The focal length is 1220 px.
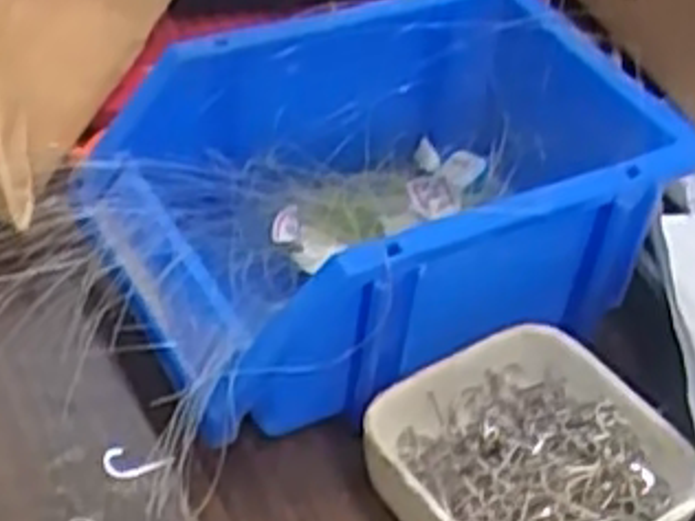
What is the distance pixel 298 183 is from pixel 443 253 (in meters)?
0.095

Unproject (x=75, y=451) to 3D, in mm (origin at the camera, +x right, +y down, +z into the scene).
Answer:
(-85, 60, 382)

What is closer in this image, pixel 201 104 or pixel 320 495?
pixel 320 495

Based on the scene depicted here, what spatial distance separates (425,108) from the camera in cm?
46.8

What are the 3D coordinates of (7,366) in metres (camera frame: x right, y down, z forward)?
(-0.108, 0.034, 0.389)

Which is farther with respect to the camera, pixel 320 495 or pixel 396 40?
pixel 396 40

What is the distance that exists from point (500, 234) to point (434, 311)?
1.19 inches

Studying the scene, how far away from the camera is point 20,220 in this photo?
1.379 feet

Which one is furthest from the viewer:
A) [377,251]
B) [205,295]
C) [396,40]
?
[396,40]

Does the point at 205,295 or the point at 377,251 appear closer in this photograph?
the point at 377,251

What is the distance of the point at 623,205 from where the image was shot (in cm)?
38.1

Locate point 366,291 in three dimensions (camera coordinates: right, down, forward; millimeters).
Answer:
(5, 9, 344)

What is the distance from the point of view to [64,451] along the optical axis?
0.381m

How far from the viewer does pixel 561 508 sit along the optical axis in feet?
1.158

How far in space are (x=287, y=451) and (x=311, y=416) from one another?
14mm

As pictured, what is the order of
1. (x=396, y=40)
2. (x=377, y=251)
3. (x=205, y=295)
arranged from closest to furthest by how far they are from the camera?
(x=377, y=251) < (x=205, y=295) < (x=396, y=40)

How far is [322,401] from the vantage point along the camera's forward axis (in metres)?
0.382

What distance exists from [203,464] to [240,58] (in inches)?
5.34

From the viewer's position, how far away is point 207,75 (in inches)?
16.12

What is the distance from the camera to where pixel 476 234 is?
354 mm

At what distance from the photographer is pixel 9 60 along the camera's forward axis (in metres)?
0.425

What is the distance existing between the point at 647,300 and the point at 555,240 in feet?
0.277

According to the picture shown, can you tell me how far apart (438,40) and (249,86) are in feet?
0.245
